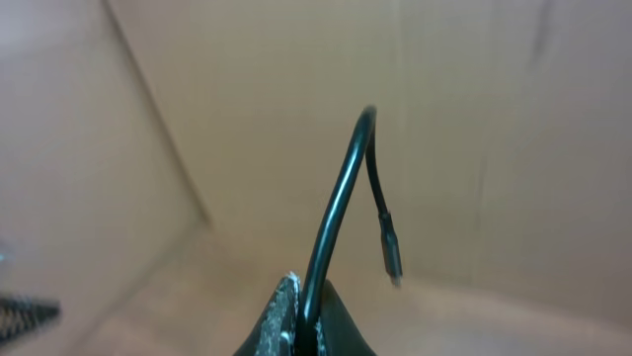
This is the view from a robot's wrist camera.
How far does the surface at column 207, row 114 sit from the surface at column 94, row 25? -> 36.3 cm
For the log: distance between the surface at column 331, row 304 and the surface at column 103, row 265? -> 101.7 cm
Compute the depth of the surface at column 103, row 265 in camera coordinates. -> 87.8 cm
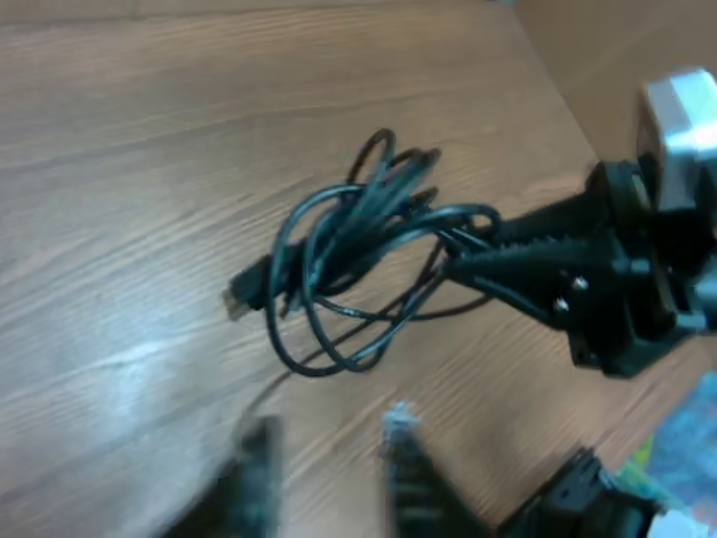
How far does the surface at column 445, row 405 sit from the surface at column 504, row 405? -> 9.5 cm
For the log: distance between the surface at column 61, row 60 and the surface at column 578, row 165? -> 83.2 cm
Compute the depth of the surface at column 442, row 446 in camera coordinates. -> 58.9 cm
